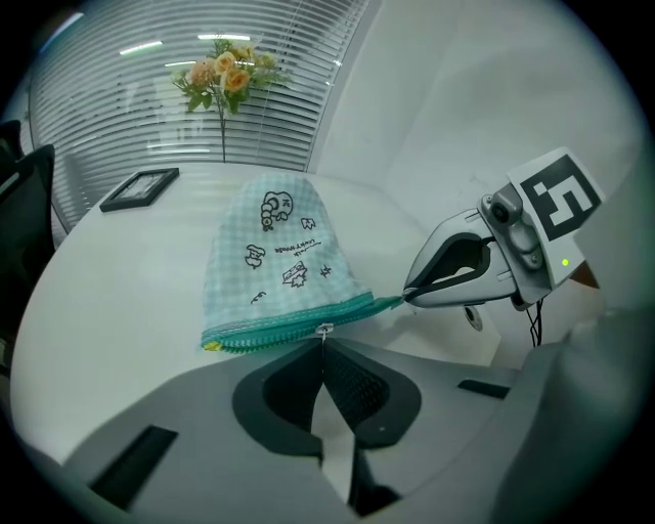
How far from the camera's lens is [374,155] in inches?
18.55

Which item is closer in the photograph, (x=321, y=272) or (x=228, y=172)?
(x=321, y=272)

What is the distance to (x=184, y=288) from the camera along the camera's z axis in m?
0.11

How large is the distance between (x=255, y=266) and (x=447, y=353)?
0.807 feet

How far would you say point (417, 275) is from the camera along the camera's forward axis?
136mm

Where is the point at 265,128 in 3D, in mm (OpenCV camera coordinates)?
(-168, -366, 325)

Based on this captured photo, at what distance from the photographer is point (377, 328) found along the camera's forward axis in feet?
0.49

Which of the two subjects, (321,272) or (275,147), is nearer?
(321,272)

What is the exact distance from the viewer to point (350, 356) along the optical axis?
77 millimetres

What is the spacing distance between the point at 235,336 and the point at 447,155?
61.1 centimetres

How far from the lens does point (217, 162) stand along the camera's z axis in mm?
336

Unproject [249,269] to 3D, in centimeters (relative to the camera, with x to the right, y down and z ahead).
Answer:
(-6.2, 0.6, 11.5)

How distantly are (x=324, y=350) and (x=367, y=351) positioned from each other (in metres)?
0.03

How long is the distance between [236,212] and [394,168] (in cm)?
60.9

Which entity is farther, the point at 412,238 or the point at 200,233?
the point at 412,238

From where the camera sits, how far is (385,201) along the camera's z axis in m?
0.49

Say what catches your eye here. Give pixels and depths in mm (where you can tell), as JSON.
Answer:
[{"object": "white table", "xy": [114, 298]}, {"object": "teal zipper", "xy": [277, 335], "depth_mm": 103}, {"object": "pouch", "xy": [275, 257], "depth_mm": 132}]

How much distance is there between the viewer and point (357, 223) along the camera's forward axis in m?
0.30
